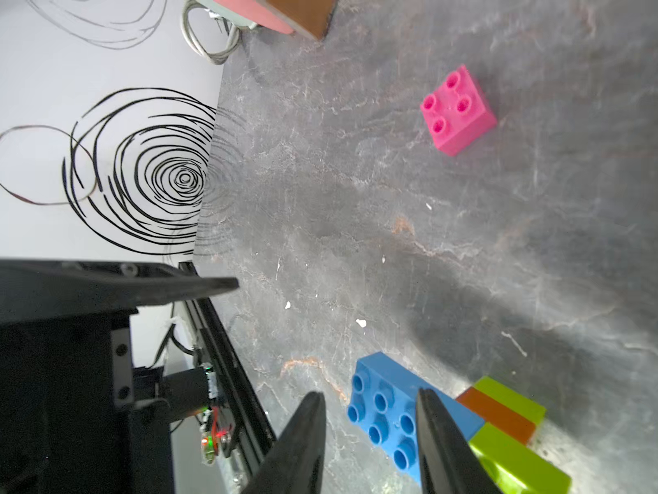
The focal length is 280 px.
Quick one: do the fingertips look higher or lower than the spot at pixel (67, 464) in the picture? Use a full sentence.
The fingertips are higher in the picture.
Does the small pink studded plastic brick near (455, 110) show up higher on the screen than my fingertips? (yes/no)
Yes.
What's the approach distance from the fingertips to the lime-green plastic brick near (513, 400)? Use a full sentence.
Projected onto the approach axis, the distance from the fingertips to the lime-green plastic brick near (513, 400) comes to 3.0 cm.
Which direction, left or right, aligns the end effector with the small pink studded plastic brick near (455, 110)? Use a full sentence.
Measured against the claw, the small pink studded plastic brick near (455, 110) lies right.
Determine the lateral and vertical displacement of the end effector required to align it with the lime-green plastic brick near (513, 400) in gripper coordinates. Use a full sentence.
To line the gripper up with the lime-green plastic brick near (513, 400) in its own frame, it should move 7.1 cm to the right and 3.8 cm down.
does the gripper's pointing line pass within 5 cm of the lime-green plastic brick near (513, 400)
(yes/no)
no
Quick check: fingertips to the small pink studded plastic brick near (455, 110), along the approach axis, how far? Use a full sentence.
The approach depth from the fingertips to the small pink studded plastic brick near (455, 110) is about 10.5 cm.
